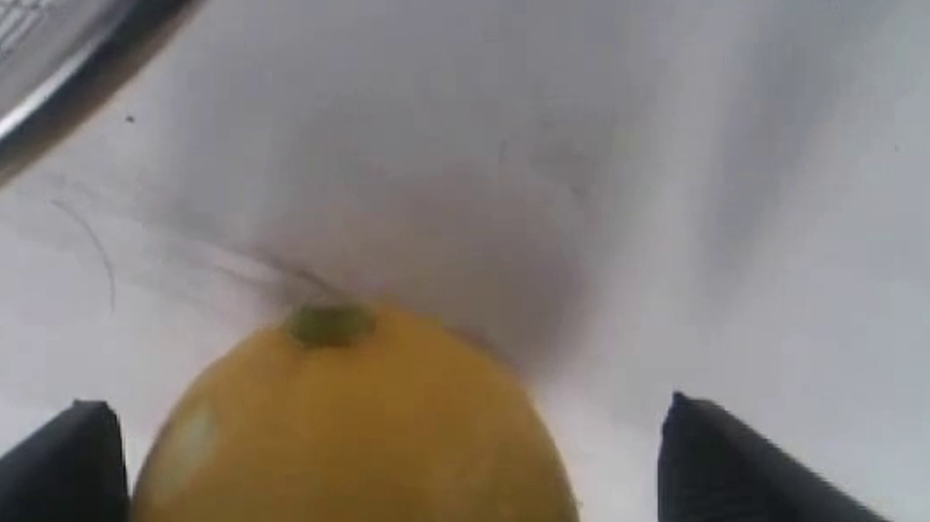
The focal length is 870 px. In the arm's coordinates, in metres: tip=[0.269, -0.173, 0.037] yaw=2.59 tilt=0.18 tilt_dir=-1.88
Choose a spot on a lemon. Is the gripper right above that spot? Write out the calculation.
Lemon: pixel (352, 501)
Where the gripper would land: (394, 462)
Gap right in the image ≈ -0.003 m
Gap up in the image ≈ 0.007 m (measured in the arm's xy plane; from this camera angle, the point appears below the landing spot)
Image right, in the arm's axes = (cos(yaw), sin(yaw)) = (cos(2.59), sin(2.59)) = (-0.852, 0.524)
Image up, in the arm's axes = (-sin(yaw), cos(yaw)) = (-0.524, -0.852)
Move = gap right × image right + gap up × image up = -0.003 × (-0.852, 0.524) + 0.007 × (-0.524, -0.852) = (-0.001, -0.008) m
Goal = tip + move = (0.269, -0.173) + (-0.001, -0.008) = (0.268, -0.181) m
Length of the move = √((-0.001)² + (-0.008)²) = 0.008 m
Lined up (within 0.02 m)? 0.008 < 0.02, so yes
